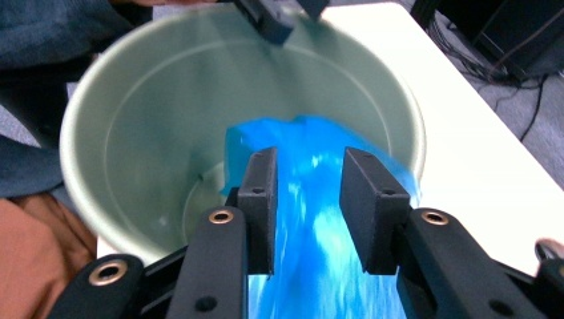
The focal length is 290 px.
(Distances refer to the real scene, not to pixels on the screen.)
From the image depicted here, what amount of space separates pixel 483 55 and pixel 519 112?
335 millimetres

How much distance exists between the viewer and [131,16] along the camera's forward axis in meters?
0.290

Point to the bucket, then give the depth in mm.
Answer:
(133, 133), 224 mm

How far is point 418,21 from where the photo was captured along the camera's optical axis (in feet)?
4.756

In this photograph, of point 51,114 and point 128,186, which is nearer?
point 128,186

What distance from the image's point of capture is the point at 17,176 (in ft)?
1.203

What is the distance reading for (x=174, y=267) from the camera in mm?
67

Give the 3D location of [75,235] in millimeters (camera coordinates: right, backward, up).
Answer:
(-251, -349, -94)

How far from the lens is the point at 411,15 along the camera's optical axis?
57.16 inches

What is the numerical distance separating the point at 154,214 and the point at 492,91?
5.538 feet

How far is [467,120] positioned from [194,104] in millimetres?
424

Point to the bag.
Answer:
[313,140]

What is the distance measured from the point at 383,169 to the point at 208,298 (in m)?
0.061

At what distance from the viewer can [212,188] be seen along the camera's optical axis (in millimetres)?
360

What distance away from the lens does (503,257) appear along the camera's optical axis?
1.131ft

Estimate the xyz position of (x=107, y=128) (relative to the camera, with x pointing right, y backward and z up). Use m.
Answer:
(-0.117, -0.193, 0.021)

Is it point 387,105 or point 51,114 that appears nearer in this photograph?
point 387,105

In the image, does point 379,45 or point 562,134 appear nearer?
point 379,45

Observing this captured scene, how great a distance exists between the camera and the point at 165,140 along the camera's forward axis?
27.1 centimetres
